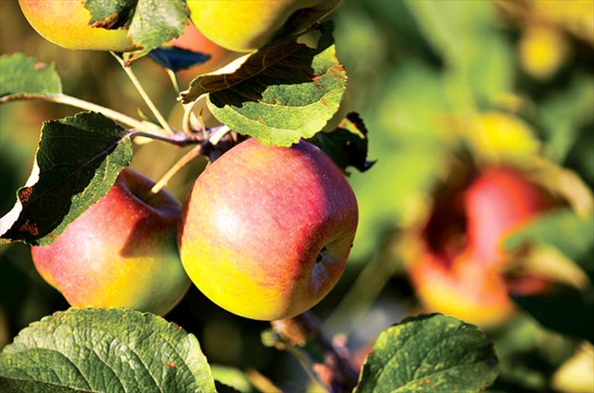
Q1. need distance the green leaf at [277, 90] to the apple stem at [143, 94]
(in m)
A1. 0.074

Q2. how far away is the apple at [267, 229] from the camera in this shot
(in m)
A2. 0.470

Q3. What's the camera's distance to the apple stem at [143, 94] (m)?
A3. 0.523

Q4. Give the depth of the point at [269, 35] relative to the camera. (in m)
A4. 0.448

Q5. If I'm looking through this camera, how far away is the green leaf at [277, 90] (m)?
A5. 0.474

Q6. Give the depth of the point at [273, 186] relative to the camera. (in m)
A6. 0.476

